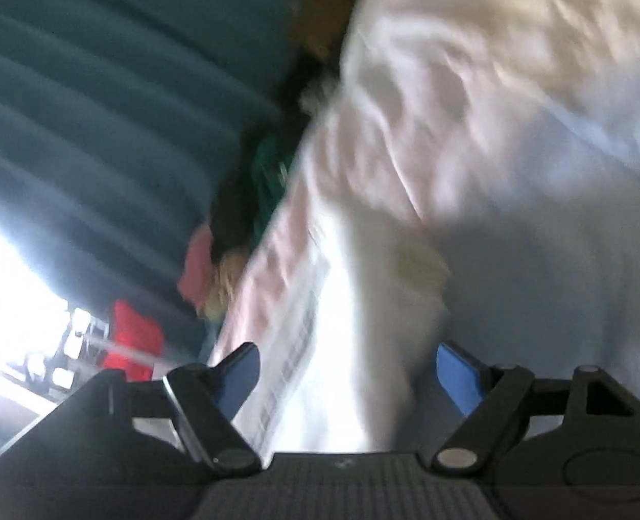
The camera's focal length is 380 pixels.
1. Is the bed cover at (x=570, y=197) nearer than 9.2cm to the camera or not?
no
2. Determine the distance from the point at (x=560, y=38) to the bed cover at (x=570, y=197). Answer in cm.
Roughly 15.0cm in a straight line.
3. Tell me how far it is between the point at (x=581, y=165) and the point at (x=94, y=83). Answer in cm.
Approximately 166.4cm.
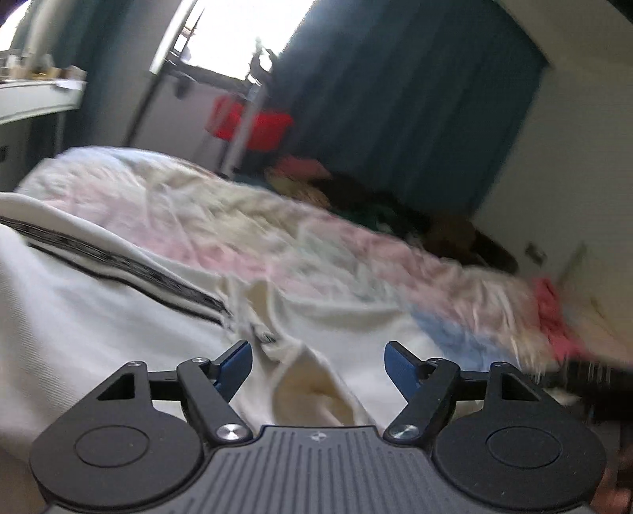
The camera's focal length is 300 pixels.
4. Is the pastel quilt at (x=336, y=245) nearer than 100cm to the camera or not?
yes
5. Determine the distance from the pastel quilt at (x=336, y=245) to the white garment at (x=99, y=316). Answer in cm.
Roughly 46.3cm in a straight line.
6. Tell me how far it is between the point at (x=325, y=226) and the point at (x=516, y=191). Answer in cm.
Approximately 196.3cm.
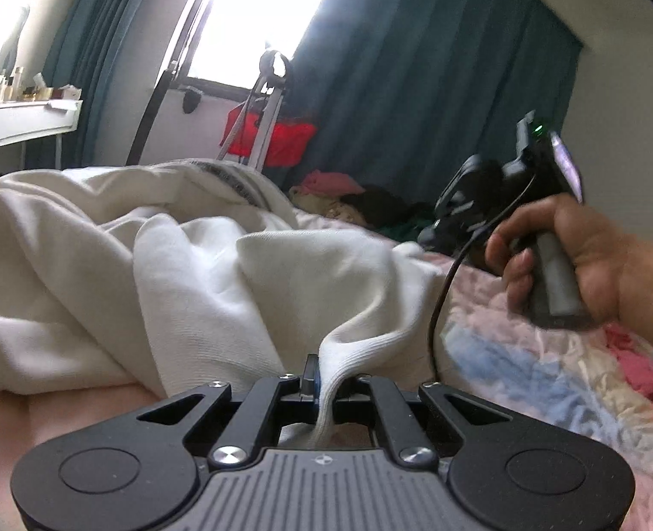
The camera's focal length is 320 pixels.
7. Is the point at (x=495, y=173) nearer than 30cm to the camera or not?
yes
8. Determine the distance from the bed at (x=535, y=372) to the metal stand at (x=265, y=111). Answer in cm.
Roughly 107.9cm in a straight line.
9. Tell me how far it is between the point at (x=363, y=160) and the point at (x=441, y=61). Answer in cm.
Approximately 77.8cm.
